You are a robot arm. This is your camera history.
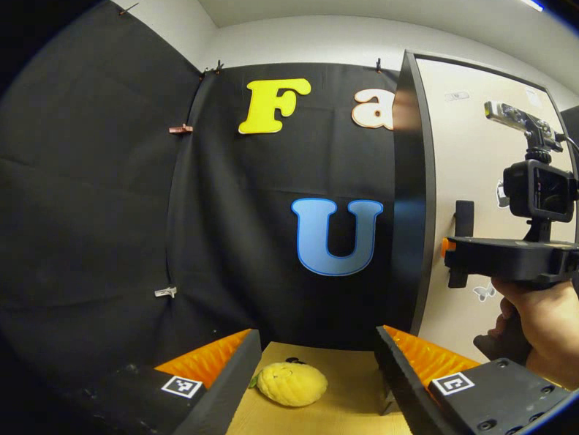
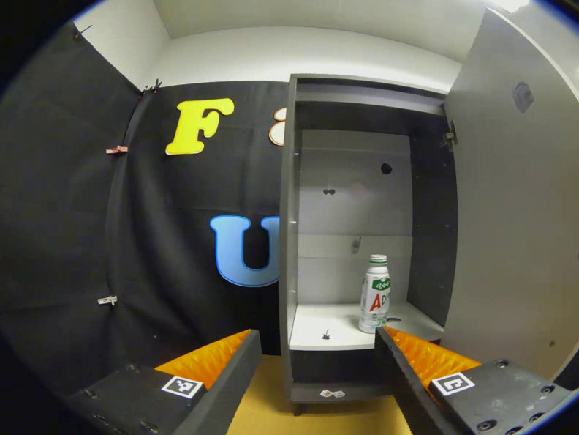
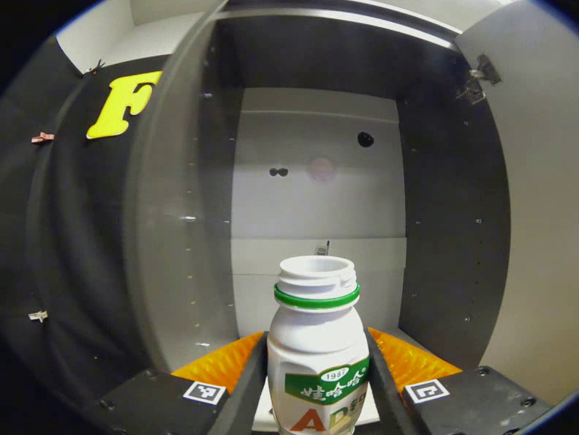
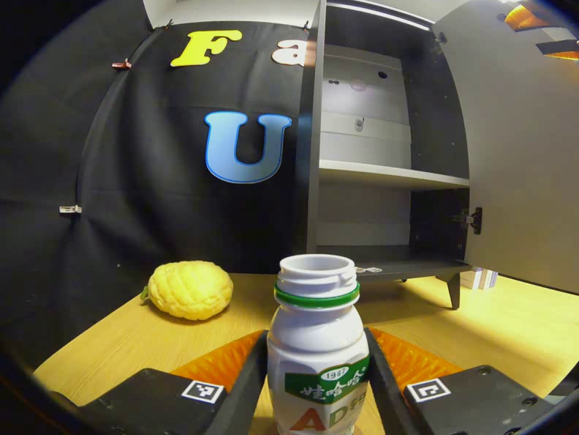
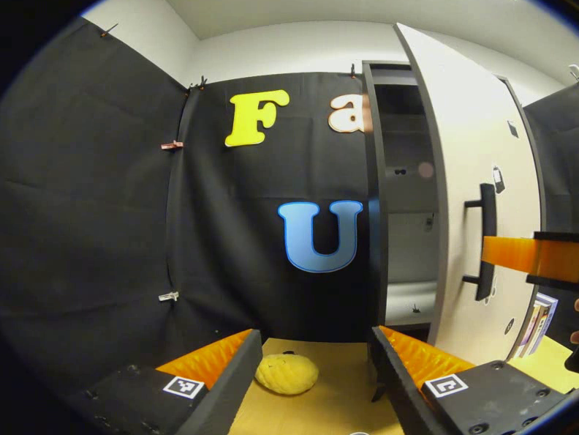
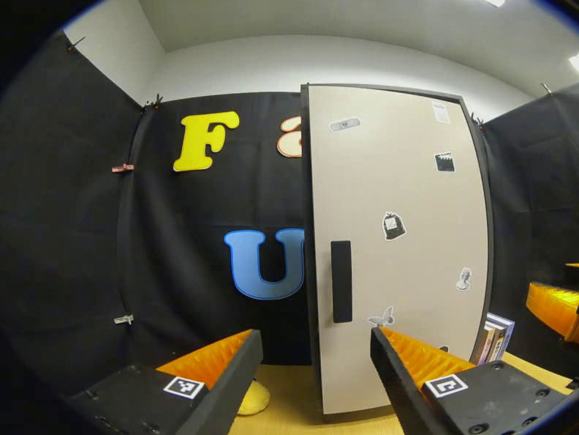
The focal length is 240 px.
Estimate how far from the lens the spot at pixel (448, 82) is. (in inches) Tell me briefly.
It's 38.2 inches away.

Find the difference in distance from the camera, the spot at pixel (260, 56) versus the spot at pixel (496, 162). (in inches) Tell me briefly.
Something like 10.1 inches.

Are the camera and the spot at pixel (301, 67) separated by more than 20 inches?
Yes.

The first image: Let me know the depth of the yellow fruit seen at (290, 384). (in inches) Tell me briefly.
Around 17.5 inches.

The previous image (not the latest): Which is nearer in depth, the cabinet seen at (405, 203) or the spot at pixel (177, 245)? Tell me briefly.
The cabinet seen at (405, 203), by the look of it.

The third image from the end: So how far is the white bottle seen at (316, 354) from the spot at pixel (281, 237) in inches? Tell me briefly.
Looks like 28.4 inches.

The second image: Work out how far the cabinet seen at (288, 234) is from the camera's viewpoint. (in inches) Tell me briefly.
That's 15.9 inches.

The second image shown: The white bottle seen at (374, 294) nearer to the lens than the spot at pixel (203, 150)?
Yes.

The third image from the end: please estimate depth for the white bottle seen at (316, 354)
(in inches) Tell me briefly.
Approximately 3.5 inches.

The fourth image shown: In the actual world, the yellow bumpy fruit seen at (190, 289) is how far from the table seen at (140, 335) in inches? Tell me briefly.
Around 6.0 inches, point to point.

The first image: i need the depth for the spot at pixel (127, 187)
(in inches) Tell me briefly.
It's roughly 24.9 inches from the lens.

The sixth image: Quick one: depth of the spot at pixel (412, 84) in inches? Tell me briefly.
The depth is 39.1 inches.

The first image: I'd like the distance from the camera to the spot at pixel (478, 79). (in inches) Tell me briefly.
10.6 inches, roughly.

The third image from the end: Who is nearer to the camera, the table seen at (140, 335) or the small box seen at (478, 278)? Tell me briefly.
That would be the table.

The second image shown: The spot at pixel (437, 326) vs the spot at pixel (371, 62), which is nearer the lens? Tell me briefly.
It looks like the spot at pixel (437, 326) is nearer.

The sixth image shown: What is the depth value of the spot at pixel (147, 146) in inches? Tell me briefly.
Estimated at 35.9 inches.

